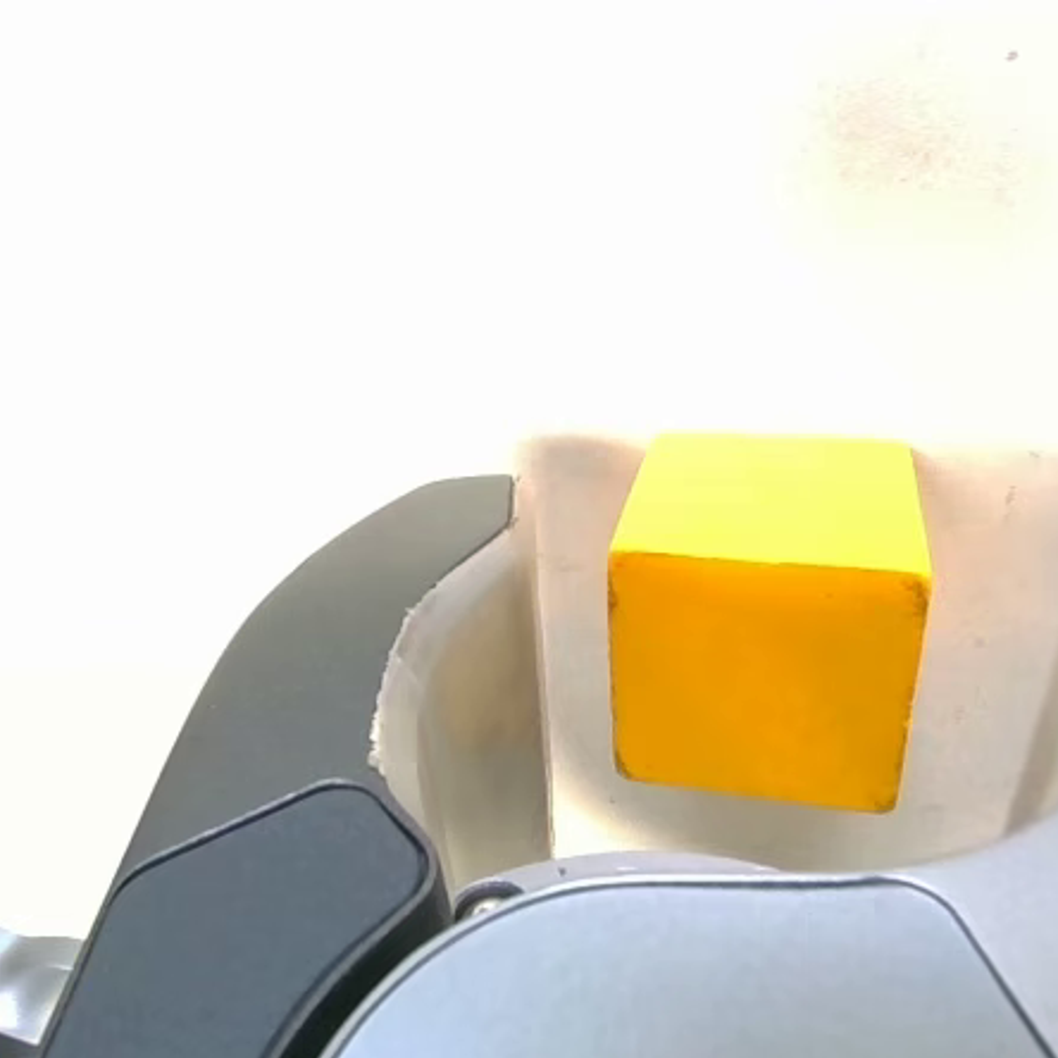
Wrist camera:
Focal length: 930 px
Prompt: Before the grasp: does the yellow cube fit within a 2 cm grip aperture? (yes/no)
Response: No

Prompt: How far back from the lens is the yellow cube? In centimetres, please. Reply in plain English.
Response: Measured from the camera, the yellow cube is 10.6 cm away.

